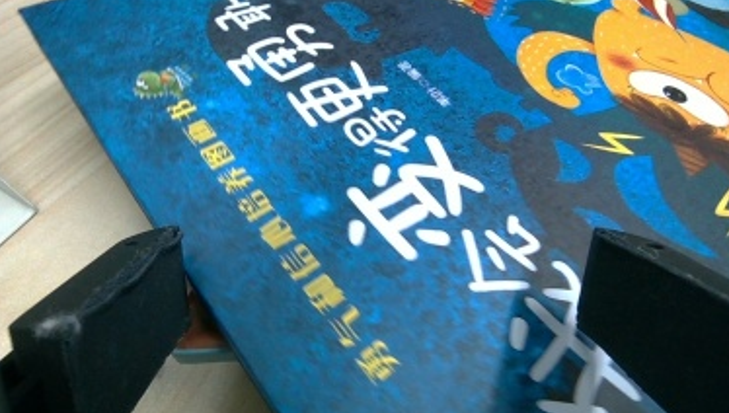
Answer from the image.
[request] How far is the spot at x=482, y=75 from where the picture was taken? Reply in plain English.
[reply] Along the camera's viewing axis, the spot at x=482, y=75 is 16.6 centimetres out.
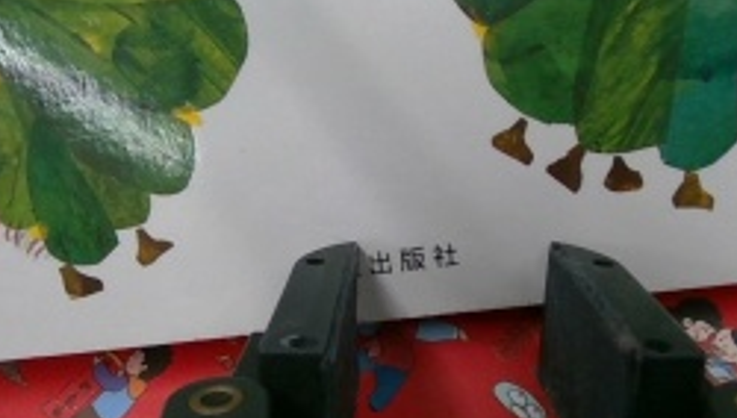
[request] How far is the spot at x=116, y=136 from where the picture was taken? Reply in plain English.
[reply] Along the camera's viewing axis, the spot at x=116, y=136 is 9.4 centimetres out.
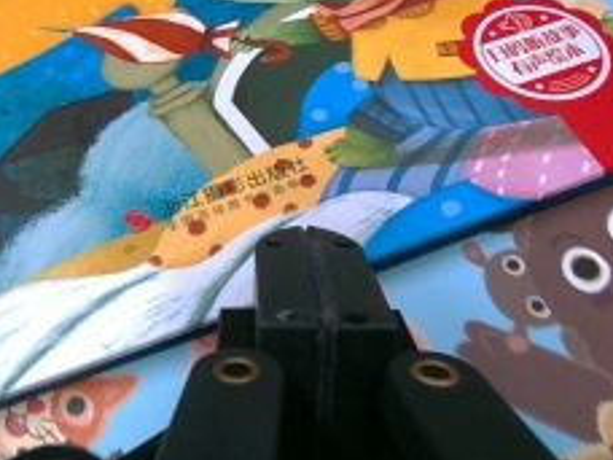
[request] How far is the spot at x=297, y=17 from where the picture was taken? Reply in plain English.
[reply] Along the camera's viewing axis, the spot at x=297, y=17 is 13.7 centimetres out.
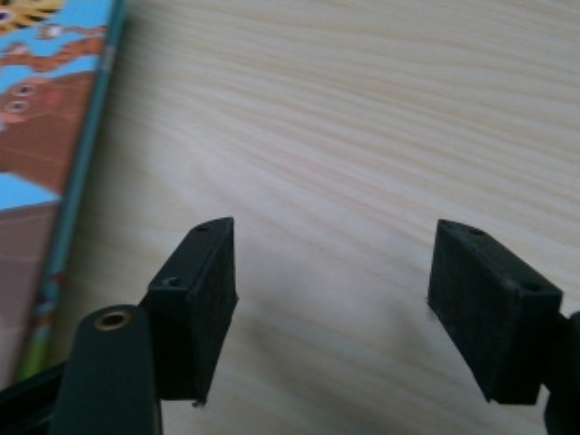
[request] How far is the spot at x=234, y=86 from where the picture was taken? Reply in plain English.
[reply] Along the camera's viewing axis, the spot at x=234, y=86 is 16.4 centimetres out.
